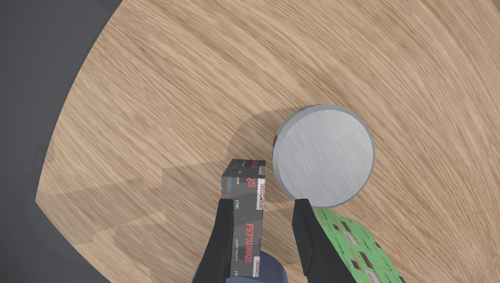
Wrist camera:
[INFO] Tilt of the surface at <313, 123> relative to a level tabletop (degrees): 0
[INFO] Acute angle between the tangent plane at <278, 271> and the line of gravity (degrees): 0
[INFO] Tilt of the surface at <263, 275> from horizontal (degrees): 90
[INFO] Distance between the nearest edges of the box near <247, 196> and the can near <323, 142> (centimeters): 0.6
